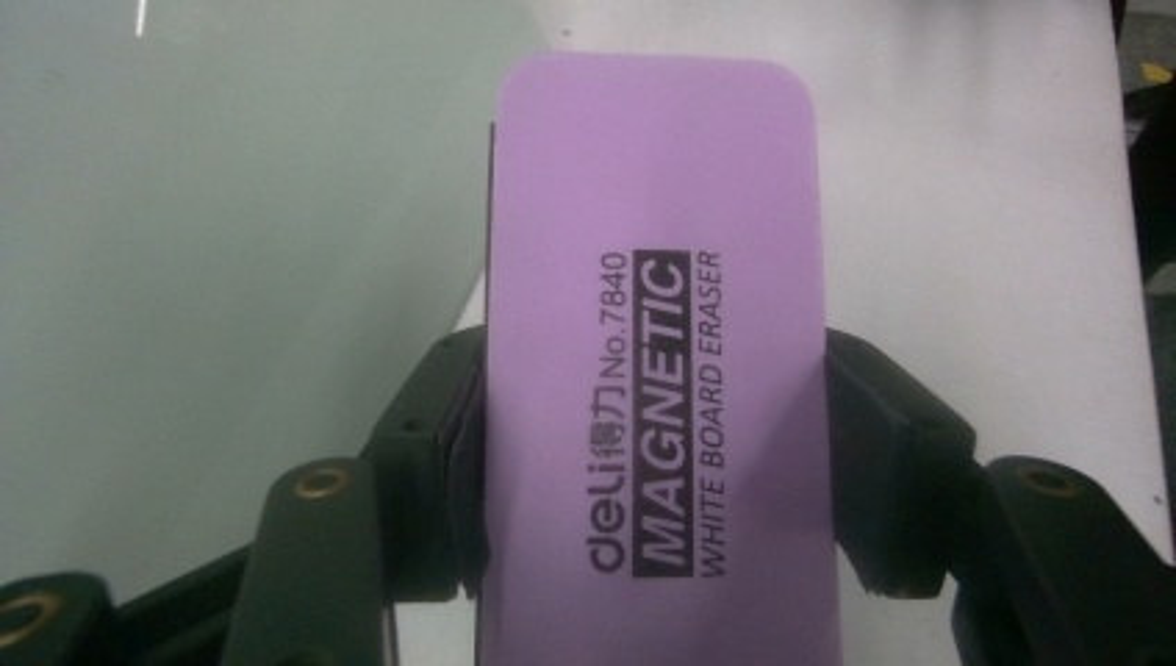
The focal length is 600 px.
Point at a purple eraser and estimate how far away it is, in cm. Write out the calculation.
Pixel: (658, 517)
Opposite edges: (489, 360), (822, 360)
Apparent size = 822 - 489 = 333 px
True size ≈ 4.4 cm
Distance = focal length × true size / apparent size = 600 × 4.4 / 333 = 7.9 cm
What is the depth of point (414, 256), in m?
0.159
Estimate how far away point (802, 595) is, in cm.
7.7
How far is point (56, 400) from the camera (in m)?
0.095
